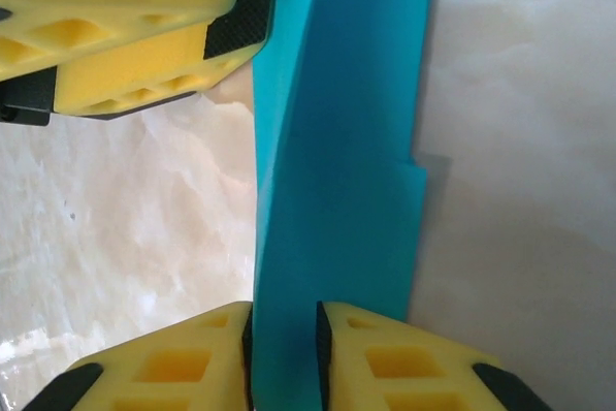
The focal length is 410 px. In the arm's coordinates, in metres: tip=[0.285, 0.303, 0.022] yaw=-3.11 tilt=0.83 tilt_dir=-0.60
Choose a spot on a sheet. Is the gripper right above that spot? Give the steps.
Sheet: at (343, 122)
Spot straight below the gripper: (288, 321)
Gap right in the picture: about 0.015 m
Gap up in the picture: about 0.045 m
Picture right, in the arm's axes = (cos(yaw), sin(yaw)) = (cos(-3.11), sin(-3.11)) = (-1.000, -0.032)
Picture up, in the arm's axes = (-sin(yaw), cos(yaw)) = (0.032, -1.000)
Move = gap right * picture right + gap up * picture up = 0.015 * (-1.000, -0.032) + 0.045 * (0.032, -1.000) = (-0.014, -0.045) m
Target = tip + move = (0.285, 0.303) + (-0.014, -0.045) = (0.271, 0.258) m
Length of the move = sqrt((-0.014)^2 + (-0.045)^2) = 0.047 m
Lined up (within 0.02 m)? 0.047 >= 0.02, so no
